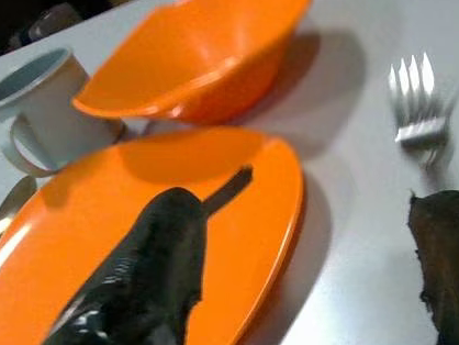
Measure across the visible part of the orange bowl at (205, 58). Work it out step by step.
Actual size: about 17.0 cm
Edges: (78, 108), (298, 22)
Apparent size = sqrt((298 - 78)^2 + (108 - 22)^2) = 236 px
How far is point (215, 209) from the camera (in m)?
0.25
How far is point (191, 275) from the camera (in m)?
0.09
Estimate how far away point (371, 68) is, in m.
0.31
